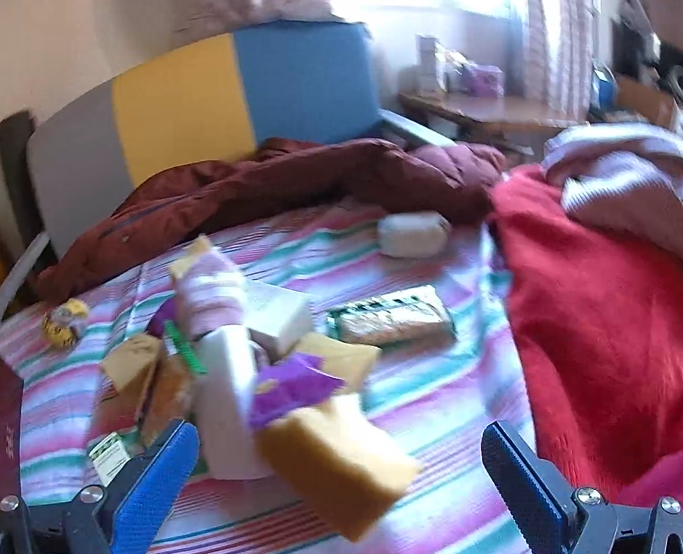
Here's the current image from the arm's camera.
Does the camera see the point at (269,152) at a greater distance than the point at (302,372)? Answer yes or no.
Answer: yes
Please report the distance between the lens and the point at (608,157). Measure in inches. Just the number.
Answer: 10.6
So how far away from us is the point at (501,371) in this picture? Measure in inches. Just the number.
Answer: 9.0
